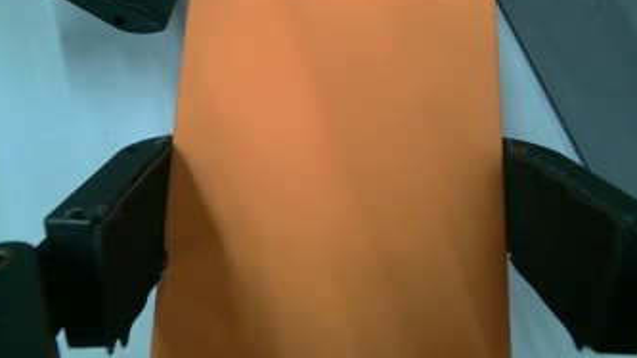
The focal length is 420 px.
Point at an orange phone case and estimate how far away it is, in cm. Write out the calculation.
Pixel: (335, 247)
Edges: (176, 128), (500, 128)
Span in the image = 500 - 176 = 324 px
True span ≈ 6.5 cm
Depth = focal length × true span / span in the image = 420 × 6.5 / 324 = 8.4 cm
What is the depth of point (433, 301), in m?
0.077
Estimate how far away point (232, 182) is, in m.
0.082
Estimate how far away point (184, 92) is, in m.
0.085
